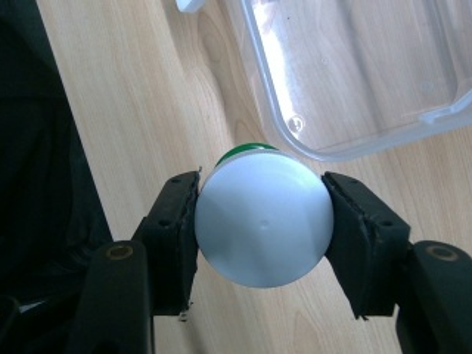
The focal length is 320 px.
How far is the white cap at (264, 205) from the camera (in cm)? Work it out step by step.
Actual size ≈ 3.7 cm
Edge pixels: (264, 151), (264, 286)
Size in pixels = 286 − 151 = 135 px
Distance = focal length × actual size ÷ size in pixels = 320 × 3.7 ÷ 135 = 8.8 cm
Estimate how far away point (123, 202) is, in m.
0.277
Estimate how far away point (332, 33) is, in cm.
27.6
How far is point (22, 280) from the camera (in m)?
0.399
